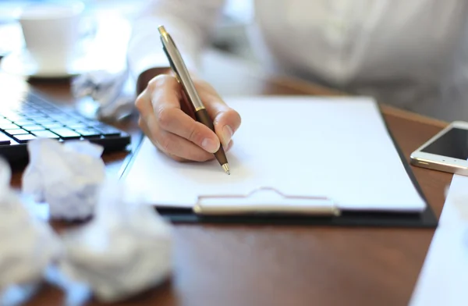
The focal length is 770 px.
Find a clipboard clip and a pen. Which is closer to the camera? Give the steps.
Clipboard clip: pixel (265, 204), depth ≈ 53.8 cm
Pen: pixel (189, 88), depth ≈ 64.7 cm
Depths: 53.8 < 64.7
Closer to the camera: clipboard clip
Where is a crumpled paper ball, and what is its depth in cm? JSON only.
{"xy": [118, 247], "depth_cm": 45.1}
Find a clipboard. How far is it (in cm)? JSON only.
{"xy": [296, 208], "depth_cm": 53.7}
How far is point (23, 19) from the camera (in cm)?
87.0
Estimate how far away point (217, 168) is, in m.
0.610
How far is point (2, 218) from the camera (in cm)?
46.8
